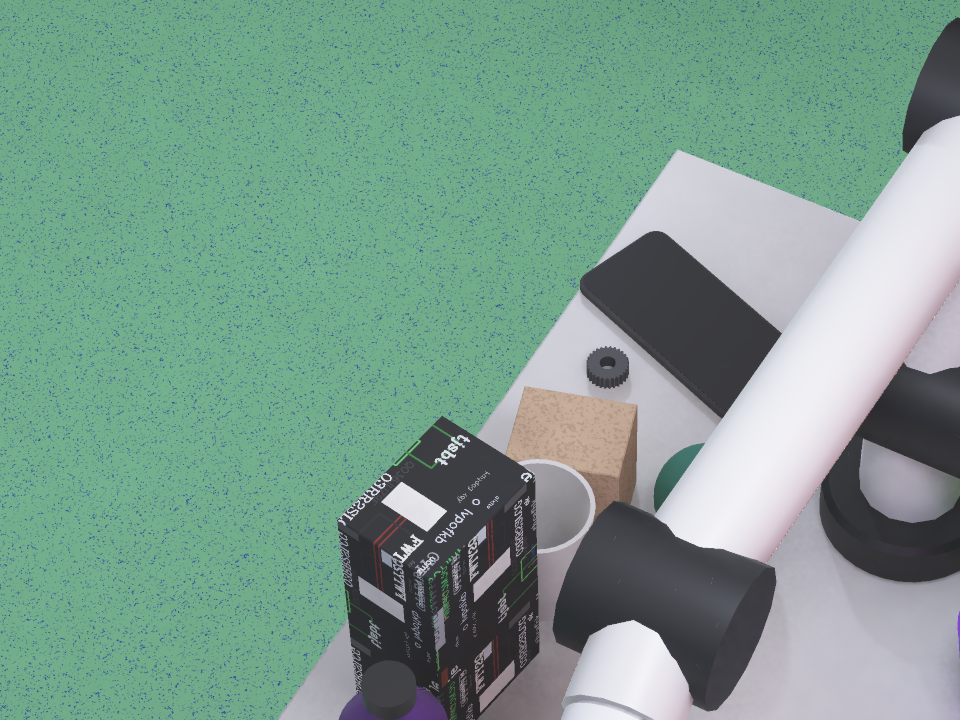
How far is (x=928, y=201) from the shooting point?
5.560ft

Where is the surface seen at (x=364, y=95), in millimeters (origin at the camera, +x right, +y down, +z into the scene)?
(-119, -273, 3217)

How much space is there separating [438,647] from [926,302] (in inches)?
13.13

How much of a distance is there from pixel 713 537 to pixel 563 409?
0.962ft

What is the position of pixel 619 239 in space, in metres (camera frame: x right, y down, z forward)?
(0.093, -0.081, 2.082)

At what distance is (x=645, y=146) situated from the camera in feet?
10.371

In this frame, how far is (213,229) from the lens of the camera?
310.9 cm

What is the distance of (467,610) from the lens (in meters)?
1.757

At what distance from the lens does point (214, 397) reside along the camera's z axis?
297.7 centimetres

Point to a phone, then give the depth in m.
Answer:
(682, 317), 2.029 m

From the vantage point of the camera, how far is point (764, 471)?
5.351 feet

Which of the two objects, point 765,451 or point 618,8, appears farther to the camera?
point 618,8

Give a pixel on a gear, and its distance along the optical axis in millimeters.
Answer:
(607, 375), 1999 millimeters

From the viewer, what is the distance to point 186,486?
9.556ft

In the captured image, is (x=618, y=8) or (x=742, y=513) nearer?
(x=742, y=513)

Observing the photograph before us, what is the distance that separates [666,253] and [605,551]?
0.490 metres

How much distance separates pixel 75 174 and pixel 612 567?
65.16 inches

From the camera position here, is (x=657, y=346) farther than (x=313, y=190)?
No

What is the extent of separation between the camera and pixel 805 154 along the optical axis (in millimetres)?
3148
